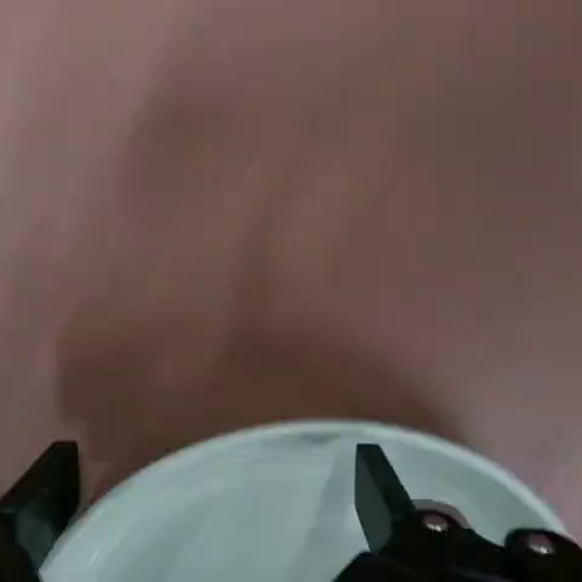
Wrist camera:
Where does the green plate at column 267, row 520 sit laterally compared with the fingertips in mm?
right: 16

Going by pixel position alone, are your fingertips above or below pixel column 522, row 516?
above

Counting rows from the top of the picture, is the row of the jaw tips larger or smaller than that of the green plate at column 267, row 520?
smaller

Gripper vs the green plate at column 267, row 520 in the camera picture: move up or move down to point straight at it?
down

